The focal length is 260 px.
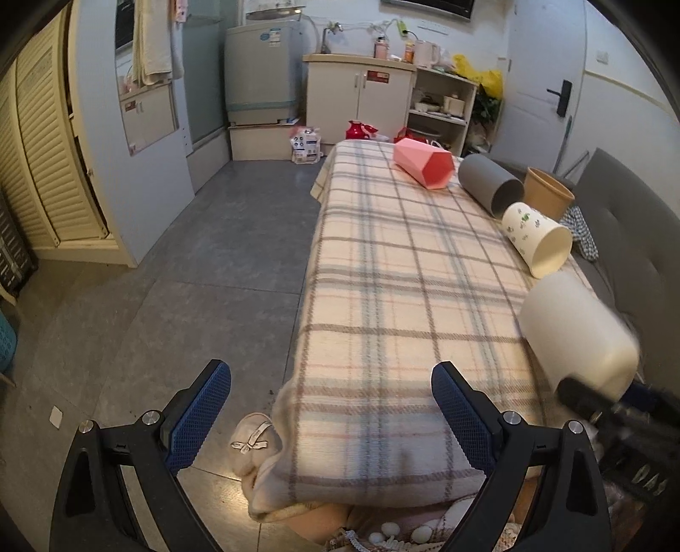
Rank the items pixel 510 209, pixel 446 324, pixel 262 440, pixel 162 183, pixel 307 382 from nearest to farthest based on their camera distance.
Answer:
pixel 307 382
pixel 446 324
pixel 510 209
pixel 262 440
pixel 162 183

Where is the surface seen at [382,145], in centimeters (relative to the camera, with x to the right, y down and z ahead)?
(11.0, -30.8, 48.6)

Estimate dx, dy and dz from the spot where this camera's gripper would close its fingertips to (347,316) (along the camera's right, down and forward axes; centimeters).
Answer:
(1.3, -1.6, 6.0)

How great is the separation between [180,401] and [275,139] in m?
1.924

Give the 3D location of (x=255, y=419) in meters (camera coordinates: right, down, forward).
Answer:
(-0.164, 0.280, 0.504)

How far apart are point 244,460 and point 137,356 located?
1.751ft

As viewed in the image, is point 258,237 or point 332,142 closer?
point 258,237

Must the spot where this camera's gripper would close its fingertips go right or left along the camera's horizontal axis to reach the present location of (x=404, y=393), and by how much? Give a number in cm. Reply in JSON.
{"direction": "right", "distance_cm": 4.7}

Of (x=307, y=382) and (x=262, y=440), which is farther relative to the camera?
(x=262, y=440)

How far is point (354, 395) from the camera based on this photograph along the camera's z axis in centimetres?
15.2

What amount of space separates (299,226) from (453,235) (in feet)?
3.059

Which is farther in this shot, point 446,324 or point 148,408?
point 148,408

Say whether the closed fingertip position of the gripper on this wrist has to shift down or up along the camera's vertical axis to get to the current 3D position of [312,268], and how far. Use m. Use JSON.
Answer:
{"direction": "up", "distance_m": 0.054}

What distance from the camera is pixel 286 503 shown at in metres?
0.117

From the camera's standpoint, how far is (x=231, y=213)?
1.205 m

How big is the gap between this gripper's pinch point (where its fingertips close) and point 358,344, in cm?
4.9

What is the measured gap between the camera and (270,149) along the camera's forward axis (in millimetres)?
1665

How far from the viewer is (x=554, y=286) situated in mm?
140

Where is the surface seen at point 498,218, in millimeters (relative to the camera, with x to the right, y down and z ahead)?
(249, -107, 320)

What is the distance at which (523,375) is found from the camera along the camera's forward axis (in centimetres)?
15.9

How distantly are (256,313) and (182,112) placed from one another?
1212 millimetres

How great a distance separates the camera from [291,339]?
75.2cm

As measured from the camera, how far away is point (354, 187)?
33.3 centimetres

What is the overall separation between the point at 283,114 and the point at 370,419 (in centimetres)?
188.4

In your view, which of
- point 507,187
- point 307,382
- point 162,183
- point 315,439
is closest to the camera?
point 315,439

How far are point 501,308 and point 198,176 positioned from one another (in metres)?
1.681

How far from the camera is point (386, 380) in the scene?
0.158 meters
